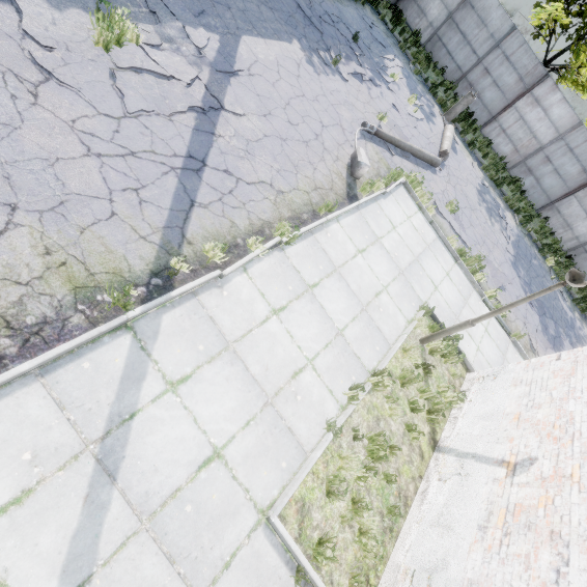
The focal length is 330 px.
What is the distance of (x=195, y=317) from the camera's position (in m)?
4.81

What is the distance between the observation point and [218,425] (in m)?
4.40

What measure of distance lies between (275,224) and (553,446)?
580 cm

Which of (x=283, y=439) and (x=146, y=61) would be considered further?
(x=146, y=61)

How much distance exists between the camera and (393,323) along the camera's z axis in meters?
7.27

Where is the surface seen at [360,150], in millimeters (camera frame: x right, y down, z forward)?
(1750, -3699, 8494)

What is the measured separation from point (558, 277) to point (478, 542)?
1629 cm

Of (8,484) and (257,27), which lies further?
(257,27)

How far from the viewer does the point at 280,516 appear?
4.37 m

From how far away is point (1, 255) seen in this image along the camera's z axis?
3.85 metres

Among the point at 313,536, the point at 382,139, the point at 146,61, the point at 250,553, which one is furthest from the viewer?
the point at 382,139

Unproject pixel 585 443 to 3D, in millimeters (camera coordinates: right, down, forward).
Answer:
(4137, 2119, 4531)

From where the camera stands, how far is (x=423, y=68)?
1675cm

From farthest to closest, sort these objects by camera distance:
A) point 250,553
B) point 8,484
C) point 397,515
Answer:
point 397,515 → point 250,553 → point 8,484

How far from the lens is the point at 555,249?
57.9 ft

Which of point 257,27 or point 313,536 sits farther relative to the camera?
point 257,27

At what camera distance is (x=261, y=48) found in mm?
8726

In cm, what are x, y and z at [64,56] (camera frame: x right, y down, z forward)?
(-351, -366, 525)

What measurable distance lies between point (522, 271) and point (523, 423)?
1011 centimetres

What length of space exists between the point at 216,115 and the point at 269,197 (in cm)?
198

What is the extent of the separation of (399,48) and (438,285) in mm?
13878

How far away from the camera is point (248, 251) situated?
5.81 meters

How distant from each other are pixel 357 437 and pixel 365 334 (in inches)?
78.8
